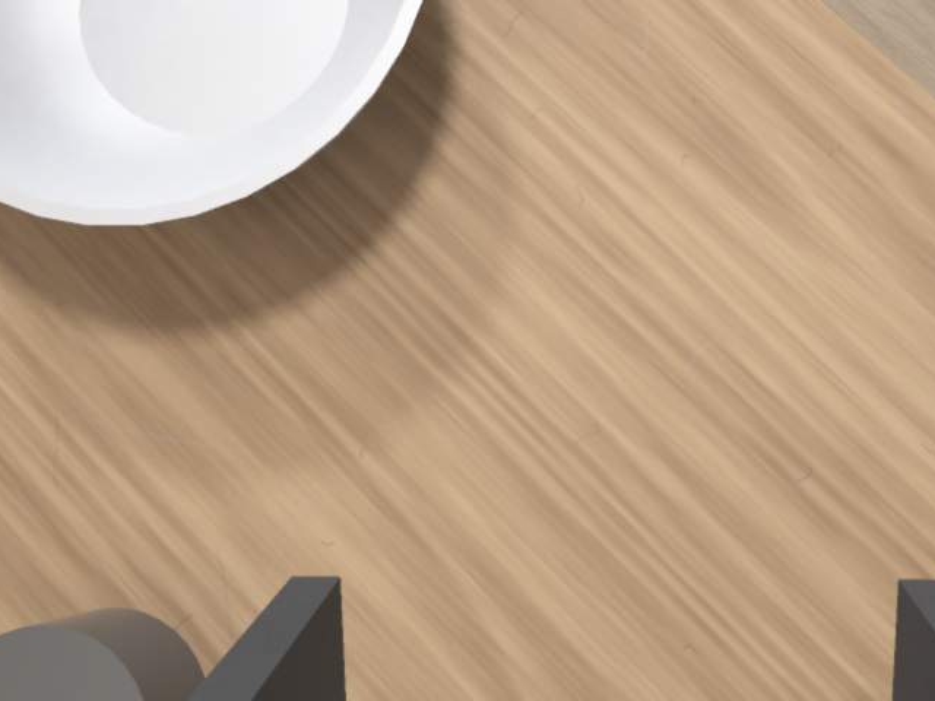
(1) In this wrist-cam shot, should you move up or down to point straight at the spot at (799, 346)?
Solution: up
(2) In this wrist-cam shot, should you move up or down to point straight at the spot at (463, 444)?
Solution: up
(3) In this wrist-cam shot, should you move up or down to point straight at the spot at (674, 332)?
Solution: up
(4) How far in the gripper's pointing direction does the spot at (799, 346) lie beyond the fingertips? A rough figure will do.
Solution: ~6 centimetres
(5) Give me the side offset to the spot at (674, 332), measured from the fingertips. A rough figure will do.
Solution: right by 1 centimetre
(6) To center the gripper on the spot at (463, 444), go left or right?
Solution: left
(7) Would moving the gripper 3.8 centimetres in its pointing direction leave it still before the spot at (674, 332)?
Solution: yes
